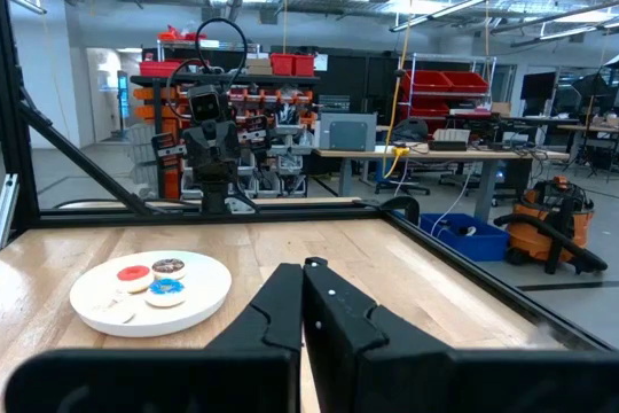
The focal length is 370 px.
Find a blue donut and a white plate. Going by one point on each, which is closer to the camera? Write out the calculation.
Blue donut: pixel (164, 286), depth ≈ 47.0 cm
White plate: pixel (154, 321), depth ≈ 40.6 cm
Depths: 40.6 < 47.0
Closer to the camera: white plate
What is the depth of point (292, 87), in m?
2.289
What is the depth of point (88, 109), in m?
4.794
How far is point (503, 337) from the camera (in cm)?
41.7
